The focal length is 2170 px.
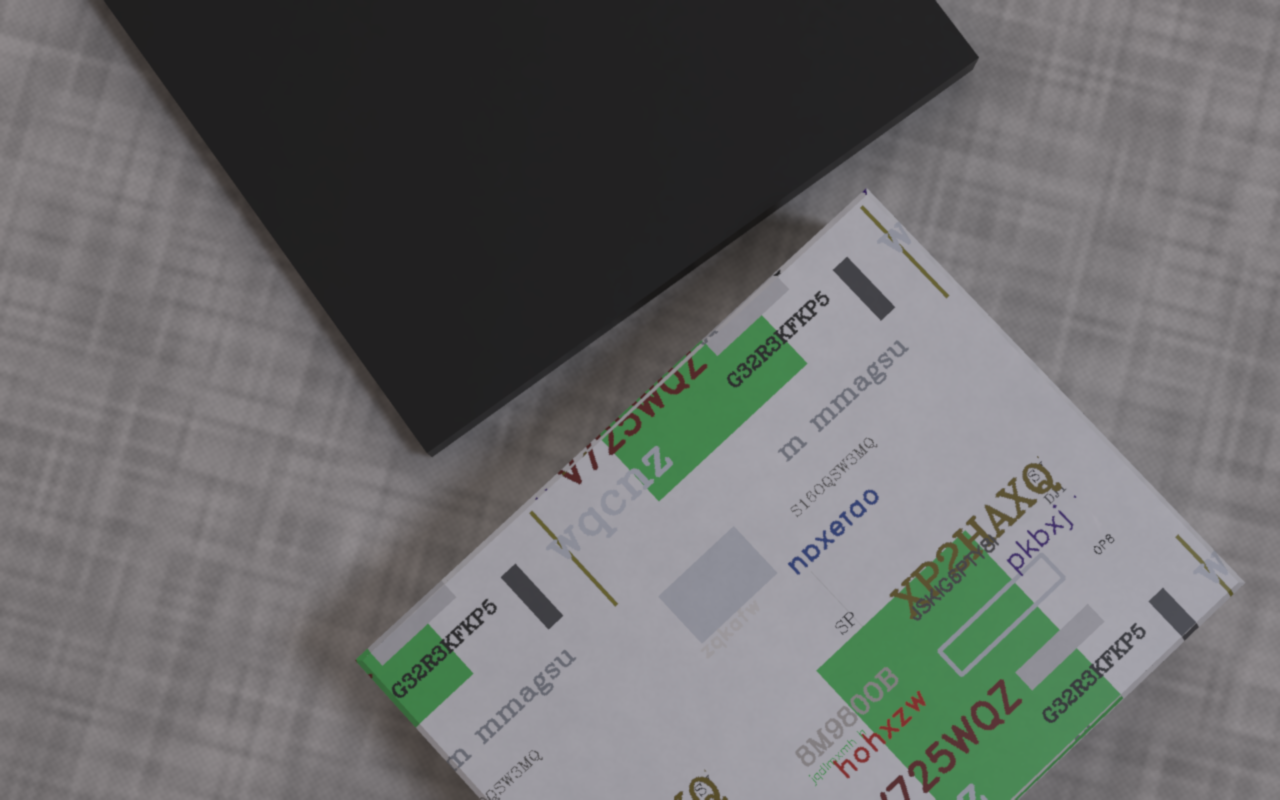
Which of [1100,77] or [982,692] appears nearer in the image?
[982,692]

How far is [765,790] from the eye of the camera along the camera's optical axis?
0.282m

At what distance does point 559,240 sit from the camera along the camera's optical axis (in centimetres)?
31.5

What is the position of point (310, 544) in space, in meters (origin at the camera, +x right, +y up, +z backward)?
(-0.048, -0.021, -0.317)

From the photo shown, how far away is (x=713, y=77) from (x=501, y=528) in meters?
0.077

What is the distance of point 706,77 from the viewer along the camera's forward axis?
31.7 centimetres

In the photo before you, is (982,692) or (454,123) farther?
(454,123)

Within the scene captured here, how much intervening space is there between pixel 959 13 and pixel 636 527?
0.097m

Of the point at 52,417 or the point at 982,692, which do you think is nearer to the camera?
the point at 982,692

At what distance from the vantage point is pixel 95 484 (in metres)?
0.319

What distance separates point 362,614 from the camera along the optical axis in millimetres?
316

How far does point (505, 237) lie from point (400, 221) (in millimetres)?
15

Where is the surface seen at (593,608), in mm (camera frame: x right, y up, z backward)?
(-6, -27, -285)

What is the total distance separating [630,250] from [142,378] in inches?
2.94

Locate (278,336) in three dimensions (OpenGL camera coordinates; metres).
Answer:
(-0.053, 0.009, -0.321)

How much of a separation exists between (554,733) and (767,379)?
54 millimetres

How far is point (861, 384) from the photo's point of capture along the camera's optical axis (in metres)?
0.288

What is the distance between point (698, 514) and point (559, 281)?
0.047 metres

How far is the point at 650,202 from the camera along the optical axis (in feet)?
1.034

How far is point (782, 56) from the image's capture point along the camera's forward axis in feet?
1.041

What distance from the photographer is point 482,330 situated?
1.028 feet
